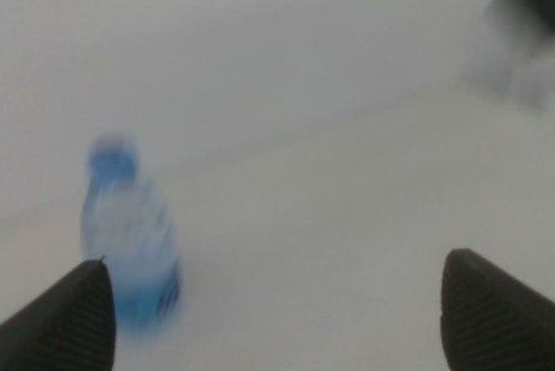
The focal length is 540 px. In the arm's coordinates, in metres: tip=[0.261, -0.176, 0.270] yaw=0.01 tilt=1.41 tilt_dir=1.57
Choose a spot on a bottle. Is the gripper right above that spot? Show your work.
Bottle: pixel (129, 229)
Where the gripper would land: below the picture
Error right in the picture: about -0.090 m
Error up in the picture: about 0.203 m
Picture right, in the arm's axes = (cos(yaw), sin(yaw)) = (cos(0.01), sin(0.01)) = (1.000, 0.010)
Picture up, in the arm's axes = (-sin(yaw), cos(yaw)) = (-0.010, 1.000)
Move = error right * picture right + error up * picture up = -0.090 * (1.000, 0.010) + 0.203 * (-0.010, 1.000) = (-0.092, 0.202) m
Goal = tip + move = (0.261, -0.176) + (-0.092, 0.202) = (0.169, 0.026) m
Length of the move = sqrt((-0.092)^2 + 0.202^2) = 0.222 m
Lined up (within 0.02 m)? 0.222 >= 0.02, so no
